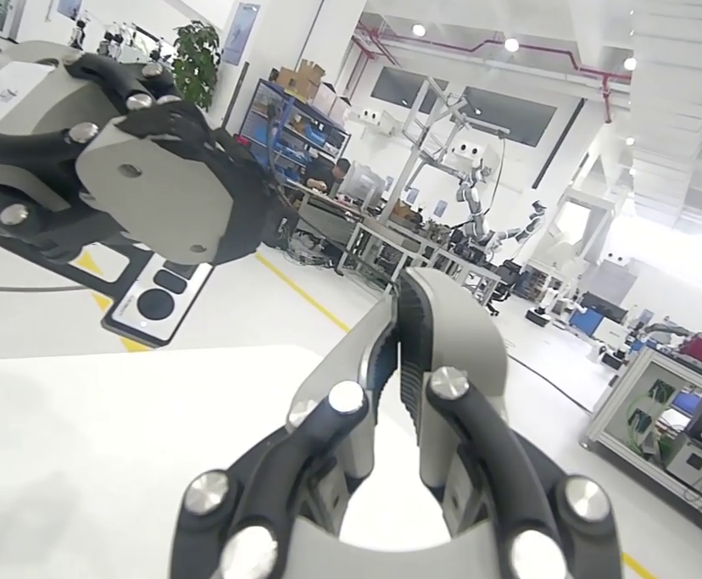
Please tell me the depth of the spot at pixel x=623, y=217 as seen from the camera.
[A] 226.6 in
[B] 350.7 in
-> A
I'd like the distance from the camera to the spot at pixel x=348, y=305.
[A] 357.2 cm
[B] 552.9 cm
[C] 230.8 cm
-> A
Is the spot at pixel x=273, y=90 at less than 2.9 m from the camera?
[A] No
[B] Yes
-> A
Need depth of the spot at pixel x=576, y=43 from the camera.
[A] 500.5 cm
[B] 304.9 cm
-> A
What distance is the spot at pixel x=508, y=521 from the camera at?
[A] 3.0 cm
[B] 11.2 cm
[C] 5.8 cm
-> C
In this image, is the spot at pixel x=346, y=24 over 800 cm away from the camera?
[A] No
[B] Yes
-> A
